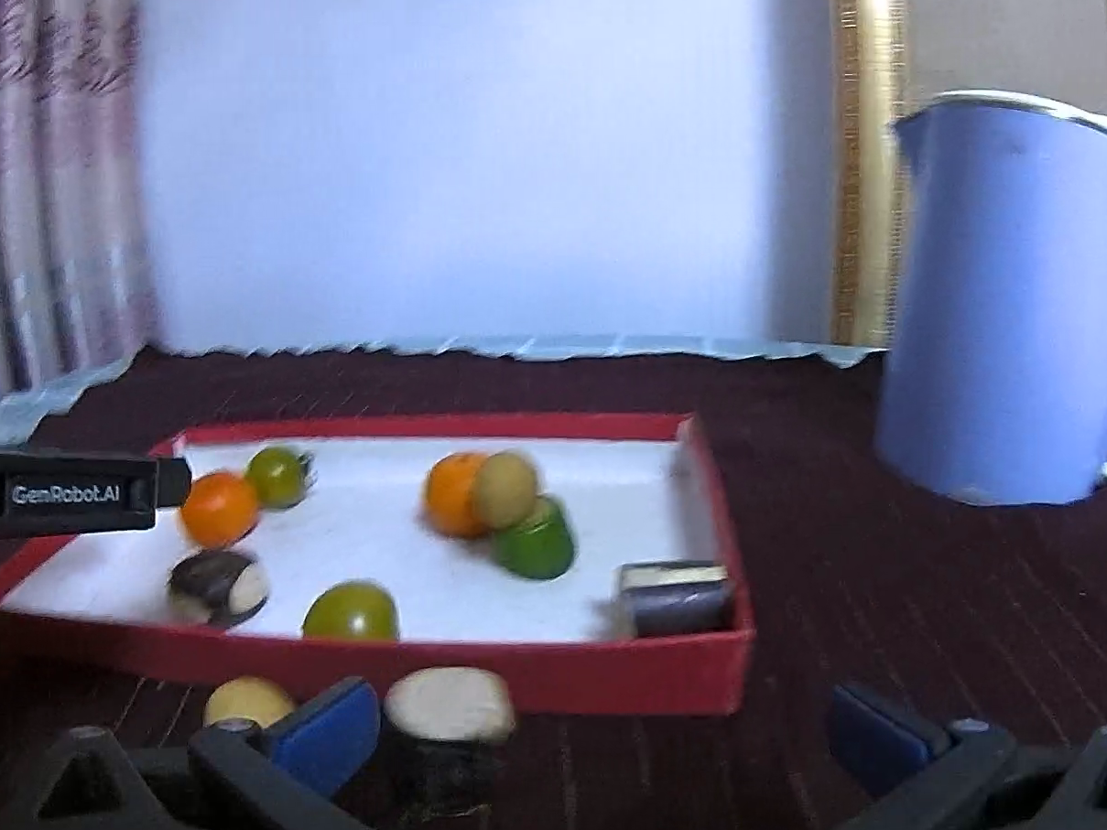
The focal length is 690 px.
* **less depth (the small yellow fruit seen at [505, 488] vs the green tomato seen at [352, 608]):** the green tomato
* **the small yellow fruit seen at [505, 488] width estimate:** 3.0 centimetres
* **the tray seen at [637, 484] or the dark red striped cloth in front:** the dark red striped cloth
